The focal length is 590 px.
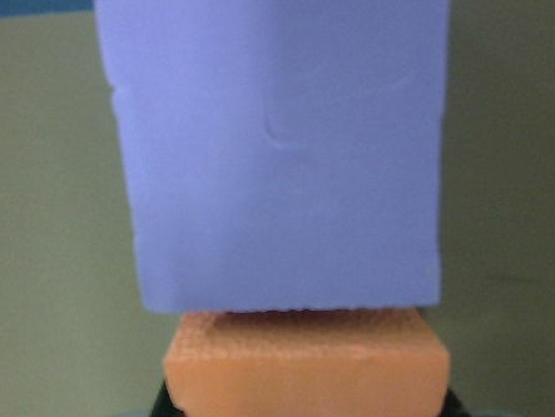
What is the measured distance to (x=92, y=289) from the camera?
0.612 ft

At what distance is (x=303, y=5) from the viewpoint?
98 millimetres

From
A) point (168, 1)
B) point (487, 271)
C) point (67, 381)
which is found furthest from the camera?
point (67, 381)

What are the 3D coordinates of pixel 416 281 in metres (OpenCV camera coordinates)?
(0.026, 0.014, 0.109)

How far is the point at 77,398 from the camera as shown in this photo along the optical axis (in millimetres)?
201

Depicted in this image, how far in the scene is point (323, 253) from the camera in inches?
4.29

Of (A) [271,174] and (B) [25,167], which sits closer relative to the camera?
(A) [271,174]

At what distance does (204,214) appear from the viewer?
0.109 meters

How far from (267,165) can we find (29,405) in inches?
6.00

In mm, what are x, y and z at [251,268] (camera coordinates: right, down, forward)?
(-5, 11, 111)

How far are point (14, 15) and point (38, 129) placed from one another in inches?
1.25

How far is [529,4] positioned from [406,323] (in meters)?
0.085

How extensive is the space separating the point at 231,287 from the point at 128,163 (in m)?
0.030

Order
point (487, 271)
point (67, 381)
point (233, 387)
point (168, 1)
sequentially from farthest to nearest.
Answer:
point (67, 381) > point (487, 271) > point (233, 387) > point (168, 1)

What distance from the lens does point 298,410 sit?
12.2 cm

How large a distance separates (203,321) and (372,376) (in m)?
0.040

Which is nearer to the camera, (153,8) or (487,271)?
(153,8)

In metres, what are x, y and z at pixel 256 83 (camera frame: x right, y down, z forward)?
(-0.004, -0.022, 0.102)

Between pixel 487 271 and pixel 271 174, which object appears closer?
pixel 271 174

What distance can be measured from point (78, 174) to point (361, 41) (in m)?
0.108

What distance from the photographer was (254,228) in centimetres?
10.9

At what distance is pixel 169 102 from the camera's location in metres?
0.104

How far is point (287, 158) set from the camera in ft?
0.344
